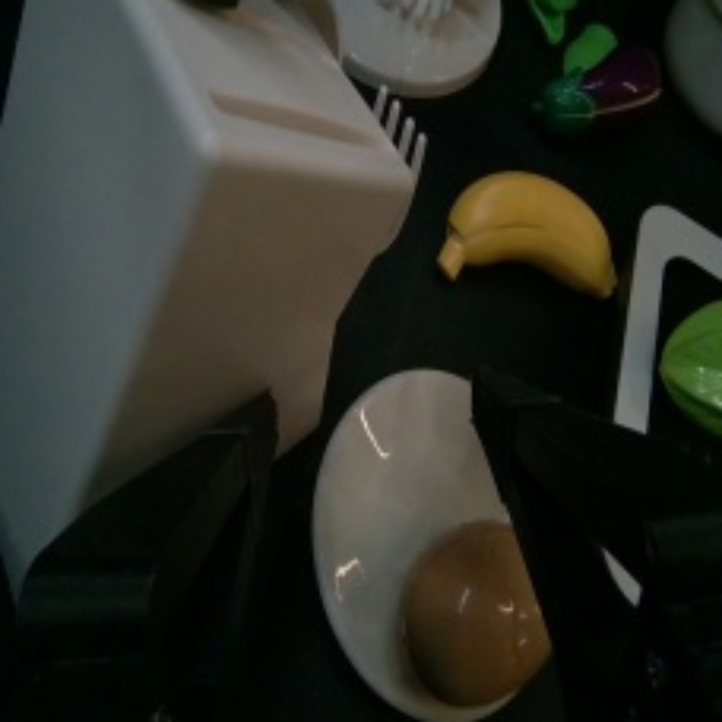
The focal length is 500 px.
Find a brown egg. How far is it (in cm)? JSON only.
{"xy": [473, 628], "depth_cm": 15.5}
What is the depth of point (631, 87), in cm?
28.7
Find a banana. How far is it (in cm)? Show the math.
Pixel: (533, 220)
Edges: (446, 219), (606, 240)
Apparent span = √((606 - 446)² + (240 - 219)²) = 161 px
Real span ≈ 7.9 cm
Distance from the camera = focal length × real span / apparent span = 500 × 7.9 / 161 = 24.5 cm
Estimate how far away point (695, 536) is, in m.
0.073
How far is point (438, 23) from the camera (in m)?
0.288
